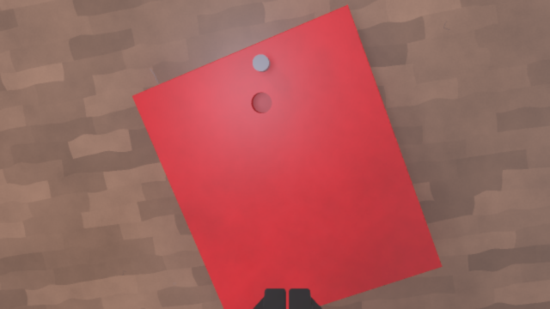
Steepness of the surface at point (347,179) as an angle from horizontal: 0°
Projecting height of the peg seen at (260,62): 1.0 cm
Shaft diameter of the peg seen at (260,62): 1.2 cm
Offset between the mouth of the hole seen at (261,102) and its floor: 1.0 cm
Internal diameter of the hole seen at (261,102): 1.5 cm
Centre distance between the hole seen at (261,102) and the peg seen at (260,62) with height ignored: 2.8 cm
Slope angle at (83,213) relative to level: 0°
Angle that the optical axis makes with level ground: 80°
